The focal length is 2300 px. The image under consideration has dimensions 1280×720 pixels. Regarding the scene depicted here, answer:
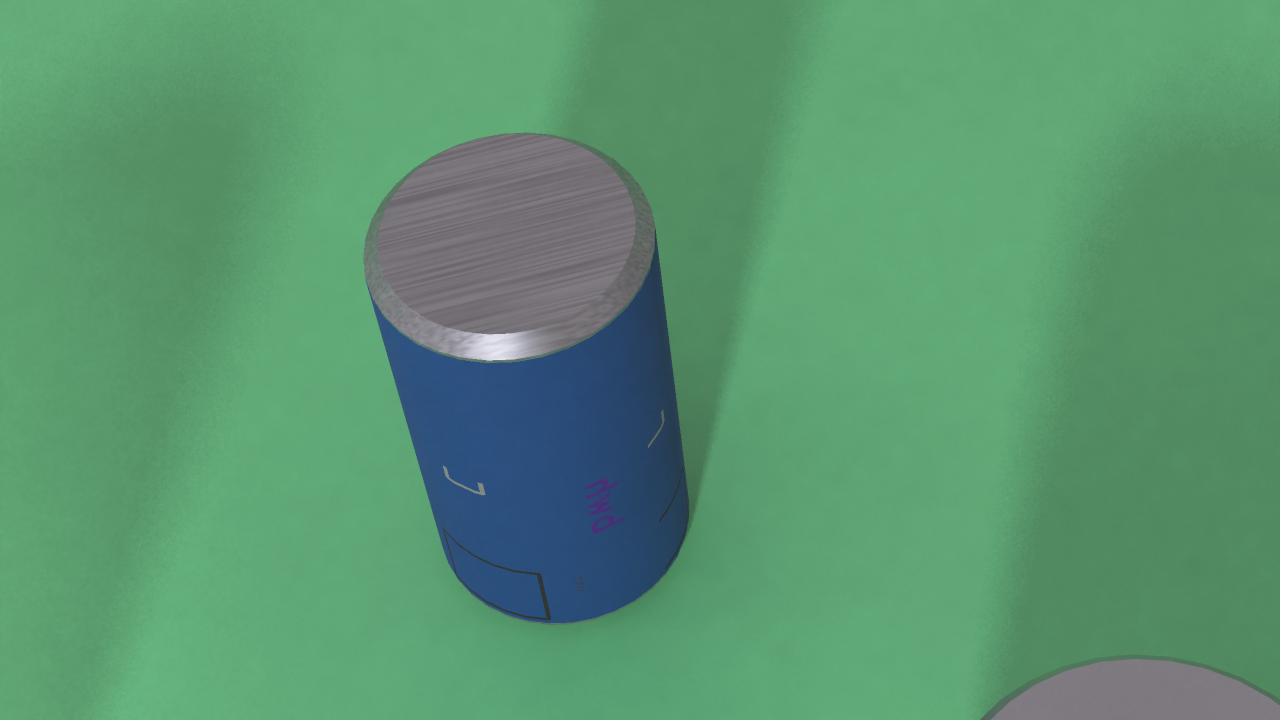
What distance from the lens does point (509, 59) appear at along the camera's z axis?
2.347 feet

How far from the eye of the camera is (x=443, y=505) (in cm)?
56.5

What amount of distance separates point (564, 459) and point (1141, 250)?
20.6 centimetres

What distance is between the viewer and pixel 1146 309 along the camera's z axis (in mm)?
638

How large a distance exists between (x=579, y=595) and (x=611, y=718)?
3.2 cm

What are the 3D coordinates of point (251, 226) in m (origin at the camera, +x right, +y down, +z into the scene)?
(-0.115, -0.040, 0.683)

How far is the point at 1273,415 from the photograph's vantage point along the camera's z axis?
613 millimetres

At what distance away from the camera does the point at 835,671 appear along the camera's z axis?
579 millimetres

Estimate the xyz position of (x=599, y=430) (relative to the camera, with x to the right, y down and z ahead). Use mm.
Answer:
(-9, 16, 527)

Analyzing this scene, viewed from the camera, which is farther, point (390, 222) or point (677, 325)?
point (677, 325)

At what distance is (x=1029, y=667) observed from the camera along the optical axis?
0.57m

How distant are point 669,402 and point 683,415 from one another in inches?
2.98

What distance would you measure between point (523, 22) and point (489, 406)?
0.795 feet

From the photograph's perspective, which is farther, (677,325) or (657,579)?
(677,325)

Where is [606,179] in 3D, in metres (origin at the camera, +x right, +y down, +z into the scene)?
(-0.008, -0.041, 0.521)

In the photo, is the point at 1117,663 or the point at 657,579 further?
the point at 657,579

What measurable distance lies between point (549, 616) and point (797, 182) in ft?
0.54

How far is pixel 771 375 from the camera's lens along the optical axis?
2.083ft

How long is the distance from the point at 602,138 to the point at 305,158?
0.09 meters

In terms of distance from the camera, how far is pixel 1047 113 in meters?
0.68

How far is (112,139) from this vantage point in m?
0.71

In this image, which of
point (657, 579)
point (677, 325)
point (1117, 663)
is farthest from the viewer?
point (677, 325)

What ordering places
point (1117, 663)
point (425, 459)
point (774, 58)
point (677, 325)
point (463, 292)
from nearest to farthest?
1. point (1117, 663)
2. point (463, 292)
3. point (425, 459)
4. point (677, 325)
5. point (774, 58)
